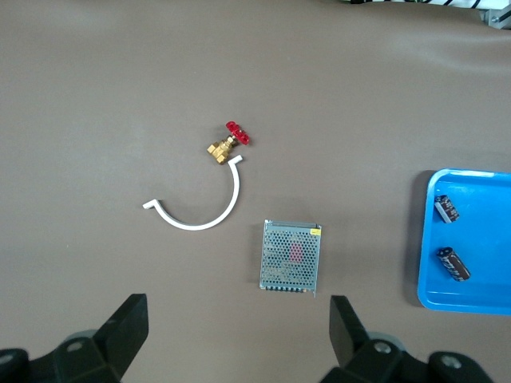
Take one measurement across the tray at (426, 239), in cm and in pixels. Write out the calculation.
Real size ≈ 26.4 cm
Opposite edges: (463, 312), (472, 171)
Size in pixels = √((472 − 463)² + (312 − 171)²) = 141 px
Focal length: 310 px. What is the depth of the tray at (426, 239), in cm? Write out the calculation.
Distance = focal length × real size / size in pixels = 310 × 26.4 / 141 = 58.0 cm
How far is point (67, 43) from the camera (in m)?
0.56
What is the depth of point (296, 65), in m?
0.58
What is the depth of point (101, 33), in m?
0.56
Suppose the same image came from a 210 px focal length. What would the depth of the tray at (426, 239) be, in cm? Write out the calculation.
Distance = focal length × real size / size in pixels = 210 × 26.4 / 141 = 39.3 cm
